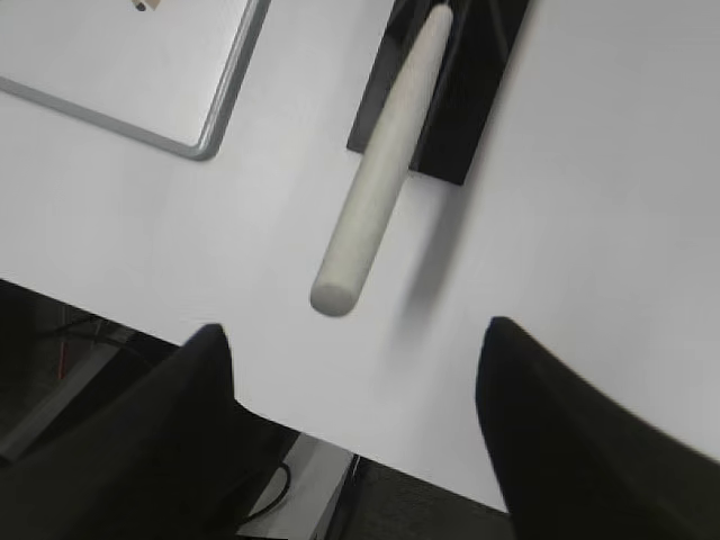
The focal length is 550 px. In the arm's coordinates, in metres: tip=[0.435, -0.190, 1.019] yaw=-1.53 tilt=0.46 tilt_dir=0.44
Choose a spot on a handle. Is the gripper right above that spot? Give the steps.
Handle: at (380, 174)
Where the gripper would land: (419, 286)
Error right in the picture ≈ -0.006 m
Error up in the picture ≈ 0.053 m
Picture right, in the arm's axes = (cos(yaw), sin(yaw)) = (cos(-1.53), sin(-1.53)) = (0.041, -0.999)
Picture up, in the arm's axes = (-sin(yaw), cos(yaw)) = (0.999, 0.041)
Move = error right * picture right + error up * picture up = -0.006 * (0.041, -0.999) + 0.053 * (0.999, 0.041) = (0.053, 0.008) m
Target = tip + move = (0.435, -0.190) + (0.053, 0.008) = (0.488, -0.182) m
Length of the move = sqrt(0.053^2 + 0.008^2) = 0.054 m
Lined up (within 0.02 m)? 0.054 >= 0.02, so no
